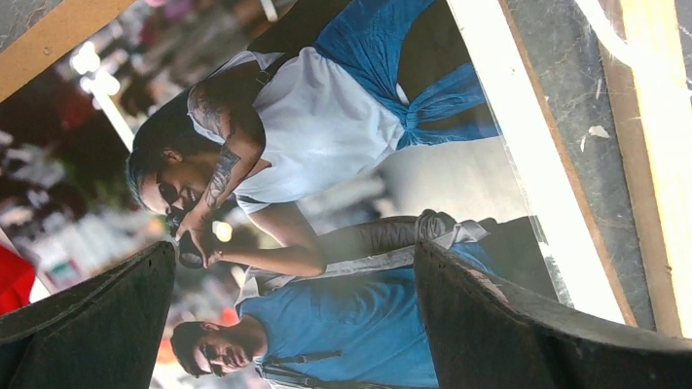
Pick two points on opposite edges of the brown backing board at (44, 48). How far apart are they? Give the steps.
Physical span ≈ 2.0 cm
Endpoints: (29, 28), (55, 61)
Span in the image = √((55 - 29)² + (61 - 28)²) = 42 px
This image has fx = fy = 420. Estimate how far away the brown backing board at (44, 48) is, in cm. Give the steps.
Depth = focal length · physical span / span in the image = 420 · 2.0 / 42 = 20.0 cm
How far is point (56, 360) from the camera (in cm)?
7.6
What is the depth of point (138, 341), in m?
0.114
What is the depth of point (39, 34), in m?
0.203
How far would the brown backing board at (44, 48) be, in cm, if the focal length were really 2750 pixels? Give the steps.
Depth = focal length · physical span / span in the image = 2750 · 2.0 / 42 = 131.0 cm
